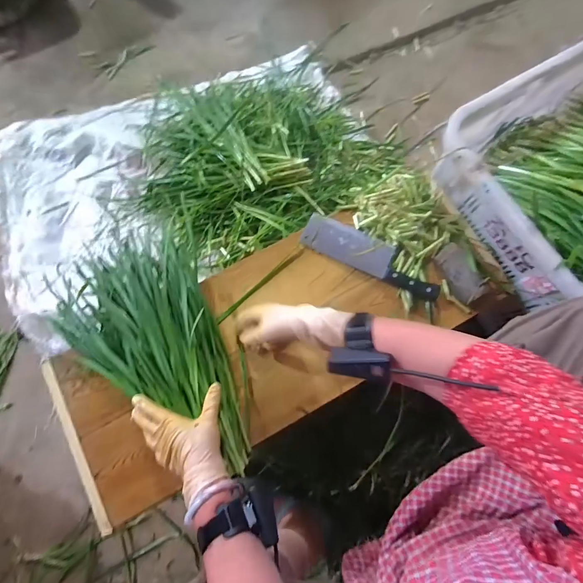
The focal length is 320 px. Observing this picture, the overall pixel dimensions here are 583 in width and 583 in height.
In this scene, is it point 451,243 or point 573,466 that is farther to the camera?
point 451,243

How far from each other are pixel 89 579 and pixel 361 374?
80.4 cm

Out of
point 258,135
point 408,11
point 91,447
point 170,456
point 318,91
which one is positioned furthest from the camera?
point 408,11

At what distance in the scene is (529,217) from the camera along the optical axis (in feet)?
1.755

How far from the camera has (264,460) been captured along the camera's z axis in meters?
0.709

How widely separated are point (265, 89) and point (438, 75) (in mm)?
620

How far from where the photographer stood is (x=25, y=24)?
122.1 cm

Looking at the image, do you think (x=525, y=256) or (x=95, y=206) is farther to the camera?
(x=95, y=206)

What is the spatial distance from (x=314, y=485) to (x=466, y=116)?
0.801m

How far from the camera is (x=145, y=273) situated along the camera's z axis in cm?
57.7

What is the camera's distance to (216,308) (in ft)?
1.968

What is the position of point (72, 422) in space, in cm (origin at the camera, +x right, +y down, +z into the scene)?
(-36.8, 21.9, 54.4)

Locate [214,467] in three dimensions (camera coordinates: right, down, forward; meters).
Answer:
(-0.102, 0.235, 0.434)

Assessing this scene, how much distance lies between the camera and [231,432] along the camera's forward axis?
515mm

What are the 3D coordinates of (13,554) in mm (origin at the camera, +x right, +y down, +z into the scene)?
(-599, 566, 700)

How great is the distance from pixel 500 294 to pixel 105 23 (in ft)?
5.014

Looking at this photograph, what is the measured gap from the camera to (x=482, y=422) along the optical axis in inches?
11.60

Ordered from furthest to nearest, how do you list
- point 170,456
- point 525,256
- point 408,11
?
point 408,11 > point 525,256 > point 170,456

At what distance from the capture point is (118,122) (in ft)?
3.344

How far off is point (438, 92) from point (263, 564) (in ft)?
4.531

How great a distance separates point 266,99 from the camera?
988mm

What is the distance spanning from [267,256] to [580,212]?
1.840 feet

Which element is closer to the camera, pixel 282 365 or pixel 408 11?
pixel 282 365
